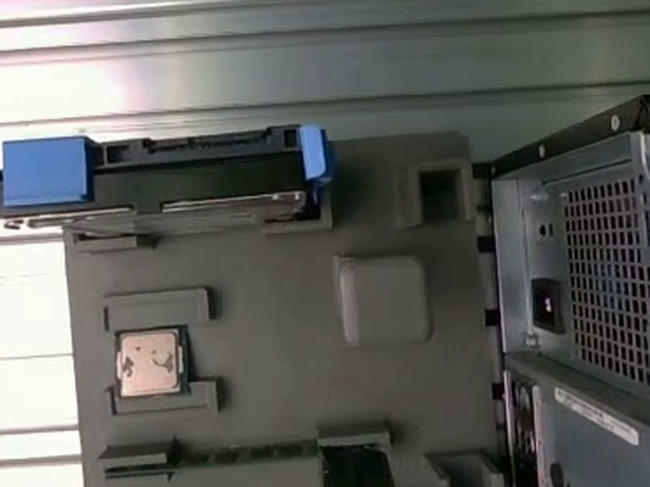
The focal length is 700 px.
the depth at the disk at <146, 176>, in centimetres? 21.7
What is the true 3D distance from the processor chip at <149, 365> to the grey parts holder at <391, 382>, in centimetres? 12.6
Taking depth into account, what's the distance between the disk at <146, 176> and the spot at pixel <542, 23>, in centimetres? 26.2
